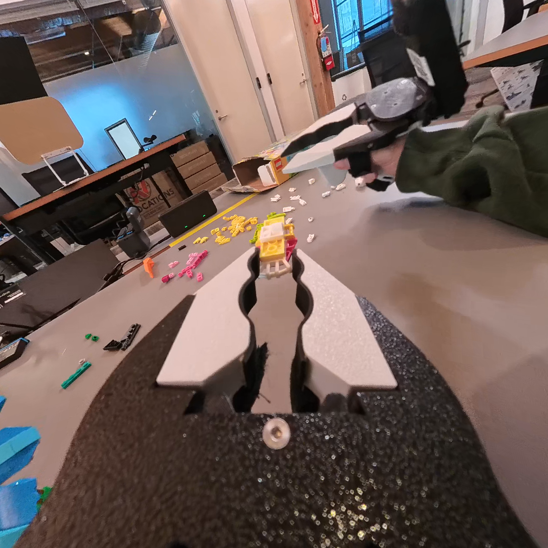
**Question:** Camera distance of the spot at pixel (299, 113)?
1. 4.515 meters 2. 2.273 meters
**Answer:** 1. 4.515 meters

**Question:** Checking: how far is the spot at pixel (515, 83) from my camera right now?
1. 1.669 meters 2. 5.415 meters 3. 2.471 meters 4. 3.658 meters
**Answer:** 1. 1.669 meters

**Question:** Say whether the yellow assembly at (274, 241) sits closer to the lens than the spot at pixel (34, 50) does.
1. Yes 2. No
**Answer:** 1. Yes

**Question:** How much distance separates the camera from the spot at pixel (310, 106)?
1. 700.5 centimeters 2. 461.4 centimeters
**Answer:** 2. 461.4 centimeters

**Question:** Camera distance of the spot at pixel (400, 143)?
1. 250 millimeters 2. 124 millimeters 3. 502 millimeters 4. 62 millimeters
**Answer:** 1. 250 millimeters

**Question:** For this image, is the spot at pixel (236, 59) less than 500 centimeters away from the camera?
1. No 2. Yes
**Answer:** 2. Yes

